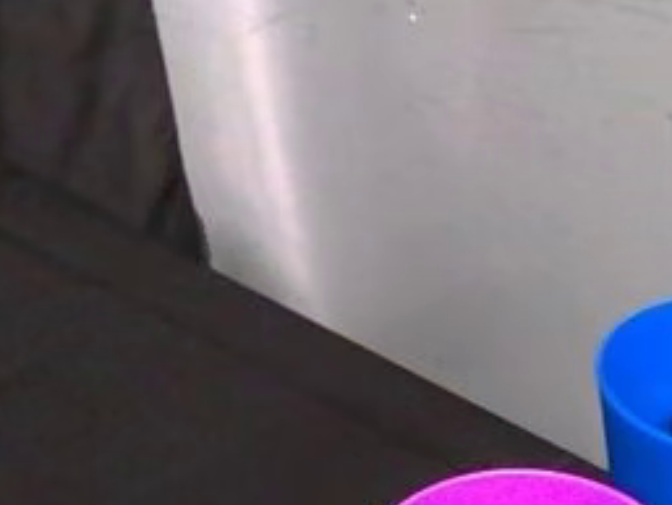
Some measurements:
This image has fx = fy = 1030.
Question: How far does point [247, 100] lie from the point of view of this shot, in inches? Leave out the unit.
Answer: 42.4

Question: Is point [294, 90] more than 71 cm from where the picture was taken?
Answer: yep

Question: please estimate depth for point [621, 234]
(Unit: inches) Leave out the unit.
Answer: 29.5

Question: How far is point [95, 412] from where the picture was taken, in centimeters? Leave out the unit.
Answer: 52.8

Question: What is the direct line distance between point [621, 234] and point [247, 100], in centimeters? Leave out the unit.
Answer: 46.9

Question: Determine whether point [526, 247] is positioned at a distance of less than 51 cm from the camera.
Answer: nope

